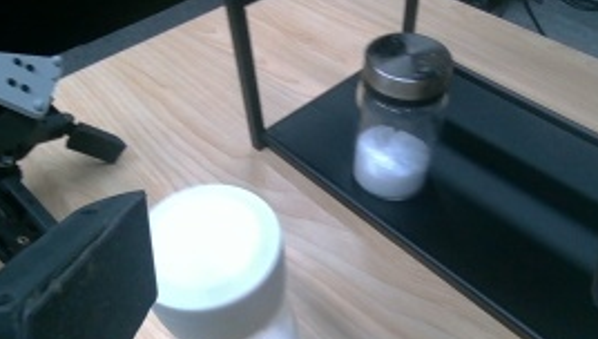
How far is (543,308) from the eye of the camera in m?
0.273

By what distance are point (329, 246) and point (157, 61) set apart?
0.272 metres

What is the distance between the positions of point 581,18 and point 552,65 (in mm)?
1656

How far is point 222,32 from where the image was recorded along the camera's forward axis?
51.2cm

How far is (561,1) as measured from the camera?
188.8 cm

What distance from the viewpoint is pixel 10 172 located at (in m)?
0.288

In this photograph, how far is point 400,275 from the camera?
30.2cm

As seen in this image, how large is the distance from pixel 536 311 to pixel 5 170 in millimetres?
315

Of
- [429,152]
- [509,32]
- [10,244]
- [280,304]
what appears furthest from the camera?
[509,32]

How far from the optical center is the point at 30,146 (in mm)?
329

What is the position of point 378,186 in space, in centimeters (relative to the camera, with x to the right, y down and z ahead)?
(5.4, 1.1, 32.5)

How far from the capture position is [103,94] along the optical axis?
0.447 metres

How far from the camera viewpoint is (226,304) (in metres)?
0.155

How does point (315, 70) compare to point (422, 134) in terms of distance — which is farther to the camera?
point (315, 70)

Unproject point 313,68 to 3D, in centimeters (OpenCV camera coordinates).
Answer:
(1.5, -9.6, 46.1)

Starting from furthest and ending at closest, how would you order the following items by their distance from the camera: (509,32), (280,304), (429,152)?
1. (509,32)
2. (429,152)
3. (280,304)

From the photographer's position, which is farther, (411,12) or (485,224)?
(411,12)

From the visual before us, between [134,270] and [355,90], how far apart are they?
35.2 cm

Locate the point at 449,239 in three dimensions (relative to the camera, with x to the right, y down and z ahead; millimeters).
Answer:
(98, 45, 308)

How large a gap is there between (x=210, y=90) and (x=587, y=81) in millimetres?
347

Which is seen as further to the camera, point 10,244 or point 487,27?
point 487,27

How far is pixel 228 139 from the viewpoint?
0.397 metres

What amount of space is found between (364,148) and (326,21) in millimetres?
254
